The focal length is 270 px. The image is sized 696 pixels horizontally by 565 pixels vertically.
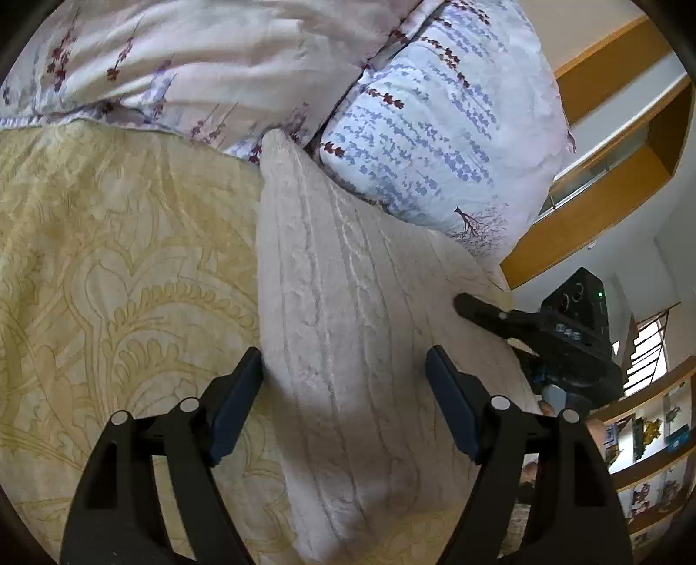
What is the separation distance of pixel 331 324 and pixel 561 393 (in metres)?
0.202

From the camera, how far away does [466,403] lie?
0.256 feet

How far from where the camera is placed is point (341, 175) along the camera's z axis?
0.216 metres

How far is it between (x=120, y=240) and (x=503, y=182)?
1.171ft

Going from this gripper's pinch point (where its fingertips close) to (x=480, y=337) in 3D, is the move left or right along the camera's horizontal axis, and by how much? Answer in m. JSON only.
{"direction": "right", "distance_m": 0.103}

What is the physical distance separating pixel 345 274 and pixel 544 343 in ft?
0.492

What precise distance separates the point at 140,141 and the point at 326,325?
17.6cm

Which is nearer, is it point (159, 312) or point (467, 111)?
point (159, 312)

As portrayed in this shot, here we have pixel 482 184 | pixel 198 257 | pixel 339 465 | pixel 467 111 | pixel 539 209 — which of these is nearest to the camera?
pixel 339 465

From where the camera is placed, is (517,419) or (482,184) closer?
(517,419)

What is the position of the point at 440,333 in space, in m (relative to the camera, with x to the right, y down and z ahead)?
(0.058, 0.031, 0.158)

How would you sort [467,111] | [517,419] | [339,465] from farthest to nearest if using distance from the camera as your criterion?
[467,111], [339,465], [517,419]

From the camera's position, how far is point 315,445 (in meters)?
0.097

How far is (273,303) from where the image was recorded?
12.6cm

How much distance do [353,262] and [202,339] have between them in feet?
0.283

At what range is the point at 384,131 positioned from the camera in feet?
0.647

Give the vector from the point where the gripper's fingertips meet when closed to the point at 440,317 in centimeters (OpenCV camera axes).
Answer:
(6.3, -1.3, 3.9)

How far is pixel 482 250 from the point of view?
34.3 cm

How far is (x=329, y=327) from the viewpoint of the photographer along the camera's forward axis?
0.394 feet

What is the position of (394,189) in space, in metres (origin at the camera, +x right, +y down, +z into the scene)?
(0.043, -0.087, 0.230)

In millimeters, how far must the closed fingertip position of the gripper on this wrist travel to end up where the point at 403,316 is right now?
38

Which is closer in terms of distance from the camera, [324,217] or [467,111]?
[324,217]

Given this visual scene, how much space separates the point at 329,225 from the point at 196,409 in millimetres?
114

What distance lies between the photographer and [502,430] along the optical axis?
60mm

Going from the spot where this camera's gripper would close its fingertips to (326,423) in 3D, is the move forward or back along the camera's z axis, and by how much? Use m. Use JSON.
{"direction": "back", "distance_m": 0.030}

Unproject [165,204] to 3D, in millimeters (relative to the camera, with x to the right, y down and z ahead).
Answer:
(-105, -47, 125)

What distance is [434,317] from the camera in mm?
164
